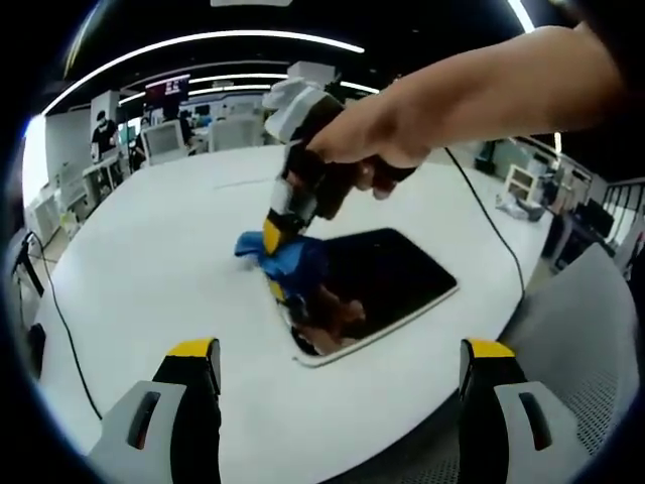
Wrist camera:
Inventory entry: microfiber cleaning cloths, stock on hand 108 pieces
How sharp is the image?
Somewhat blurry, especially around the hand.
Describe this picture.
In an office, a person's hand holds a gripper device that presses a blue cloth against a dark, glossy panel on a white table.
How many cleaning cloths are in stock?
There are 108 pieces in stock.
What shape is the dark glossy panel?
It is a rectangle with rounded corners.
Can you tell if the crumpled blue cloth at pixel (x=287, y=264) is more than 0.09 m away from the camera? Return a boolean.
true
Determine the distance from the crumpled blue cloth at pixel (x=287, y=264) to the surface at (x=233, y=146). Answer in meters.
2.058
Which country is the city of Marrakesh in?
Morocco
Relative to the camera, is the surface at (x=237, y=337) nearer than the round white table at pixel (x=161, y=262)? Return a boolean.
true
